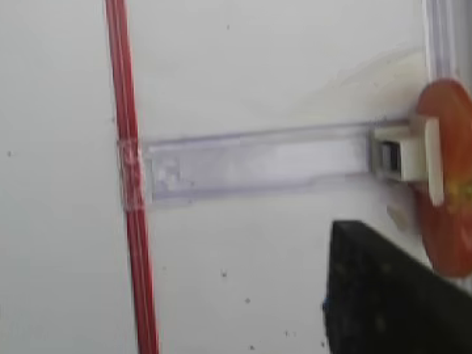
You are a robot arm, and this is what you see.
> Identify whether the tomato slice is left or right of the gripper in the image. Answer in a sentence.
Compared with the jaws, the tomato slice is off to the right.
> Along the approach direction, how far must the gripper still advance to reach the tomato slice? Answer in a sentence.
The remaining forward travel before the fingers are even with the tomato slice is 14.7 centimeters.
